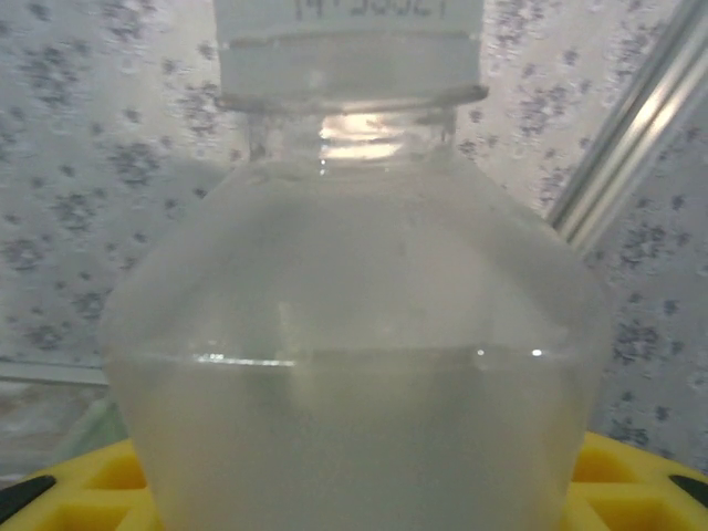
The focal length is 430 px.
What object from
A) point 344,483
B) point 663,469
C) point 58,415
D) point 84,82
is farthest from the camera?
point 58,415

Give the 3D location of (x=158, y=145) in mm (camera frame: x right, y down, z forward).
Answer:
(-174, -107, 380)

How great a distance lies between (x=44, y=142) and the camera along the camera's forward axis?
369 mm

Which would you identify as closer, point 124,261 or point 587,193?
point 587,193

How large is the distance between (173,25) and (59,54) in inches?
3.62

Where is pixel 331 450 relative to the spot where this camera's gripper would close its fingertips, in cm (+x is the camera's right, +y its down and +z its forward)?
(-0.3, -2.1, -5.9)

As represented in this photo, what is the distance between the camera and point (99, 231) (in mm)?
431

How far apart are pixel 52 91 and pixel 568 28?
418 mm

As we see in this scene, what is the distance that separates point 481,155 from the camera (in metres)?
0.41

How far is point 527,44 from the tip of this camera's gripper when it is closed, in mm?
363

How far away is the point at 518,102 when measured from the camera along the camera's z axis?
380mm

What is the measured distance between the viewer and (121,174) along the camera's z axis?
1.291 ft

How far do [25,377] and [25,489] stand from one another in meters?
0.58

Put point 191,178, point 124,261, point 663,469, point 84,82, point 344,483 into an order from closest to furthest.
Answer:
point 344,483
point 663,469
point 84,82
point 191,178
point 124,261

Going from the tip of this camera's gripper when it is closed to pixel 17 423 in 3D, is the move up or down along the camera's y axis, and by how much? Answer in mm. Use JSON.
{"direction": "down", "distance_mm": 138}

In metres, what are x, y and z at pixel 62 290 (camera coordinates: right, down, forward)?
(-0.325, 0.027, 0.474)

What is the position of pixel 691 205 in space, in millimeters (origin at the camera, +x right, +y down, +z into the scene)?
(265, -48, 336)

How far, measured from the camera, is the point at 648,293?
36.4 cm

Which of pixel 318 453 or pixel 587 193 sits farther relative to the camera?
pixel 587 193

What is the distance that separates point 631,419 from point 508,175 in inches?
9.64

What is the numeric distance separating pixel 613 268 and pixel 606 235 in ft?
0.12

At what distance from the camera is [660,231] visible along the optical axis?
0.36 metres

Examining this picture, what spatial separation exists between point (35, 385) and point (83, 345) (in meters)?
0.06

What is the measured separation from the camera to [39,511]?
0.06 m

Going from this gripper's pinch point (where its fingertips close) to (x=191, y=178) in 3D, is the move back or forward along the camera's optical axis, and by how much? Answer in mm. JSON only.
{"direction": "forward", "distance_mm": 310}

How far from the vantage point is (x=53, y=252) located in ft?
1.45

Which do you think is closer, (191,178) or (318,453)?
(318,453)
